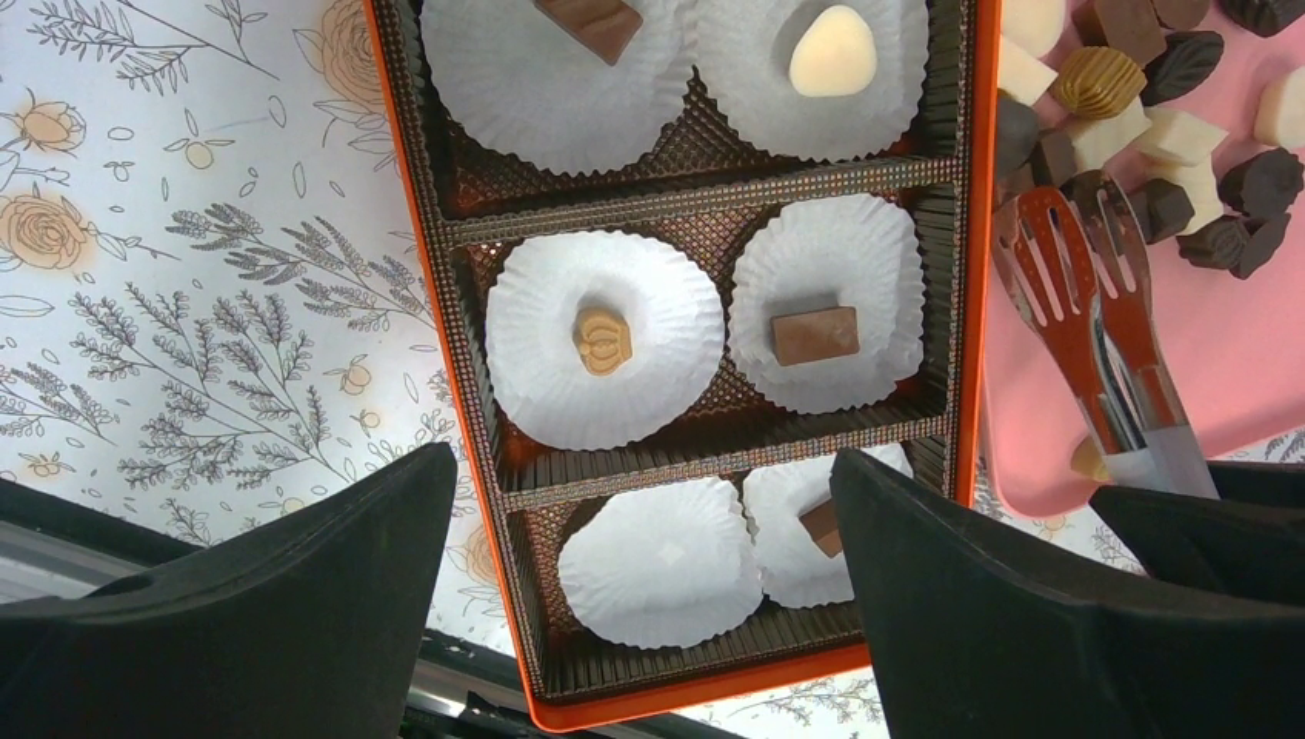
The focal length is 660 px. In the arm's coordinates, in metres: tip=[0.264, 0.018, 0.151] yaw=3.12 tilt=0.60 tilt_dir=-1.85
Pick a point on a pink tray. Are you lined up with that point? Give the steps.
Pink tray: pixel (1230, 322)
Where the gripper would land if it went straight down: (595, 329)
Offset right in the picture ≈ 0.328 m
Offset up in the picture ≈ -0.010 m
Picture right, in the arm's axes = (cos(yaw), sin(yaw)) = (cos(3.12), sin(3.12)) = (-1.000, 0.022)
Picture up, in the arm's axes = (-sin(yaw), cos(yaw)) = (-0.022, -1.000)
Move = offset right · picture right + offset up · picture up = 0.328 · (-1.000, 0.022) + (-0.010) · (-0.022, -1.000) = (-0.328, 0.017) m
Target = tip + move = (0.264, 0.018) + (-0.328, 0.017) = (-0.064, 0.035) m
Distance to move = √((-0.328)² + 0.017²) = 0.328 m
Lined up (within 0.02 m)? 0.328 ≥ 0.02, so no
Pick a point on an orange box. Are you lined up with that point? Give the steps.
Orange box: pixel (699, 193)
Where the gripper would land if it went straight down: (595, 329)
Offset right in the picture ≈ 0.037 m
Offset up in the picture ≈ 0.055 m
Picture right, in the arm's axes = (cos(yaw), sin(yaw)) = (cos(3.12), sin(3.12)) = (-1.000, 0.022)
Picture up, in the arm's axes = (-sin(yaw), cos(yaw)) = (-0.022, -1.000)
Move = offset right · picture right + offset up · picture up = 0.037 · (-1.000, 0.022) + 0.055 · (-0.022, -1.000) = (-0.038, -0.054) m
Target = tip + move = (0.264, 0.018) + (-0.038, -0.054) = (0.226, -0.036) m
Distance to move = √((-0.038)² + (-0.054)²) = 0.066 m
Lined up (within 0.02 m)? 0.066 ≥ 0.02, so no
